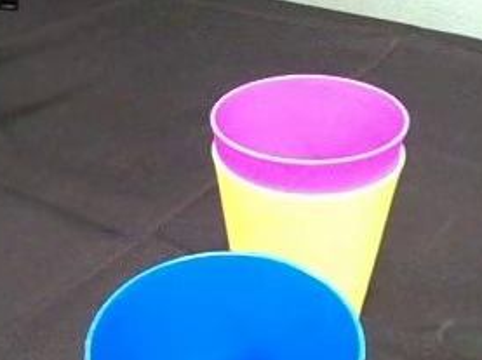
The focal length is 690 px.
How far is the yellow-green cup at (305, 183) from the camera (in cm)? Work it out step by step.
True size ~ 5.9 cm
Edges: (213, 157), (390, 207)
Apparent size = sqrt((390 - 213)**2 + (207 - 157)**2) = 184 px
Distance = focal length * true size / apparent size = 690 * 5.9 / 184 = 22.1 cm
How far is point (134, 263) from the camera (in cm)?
31.2
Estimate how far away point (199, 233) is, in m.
0.330
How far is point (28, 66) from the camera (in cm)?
51.2
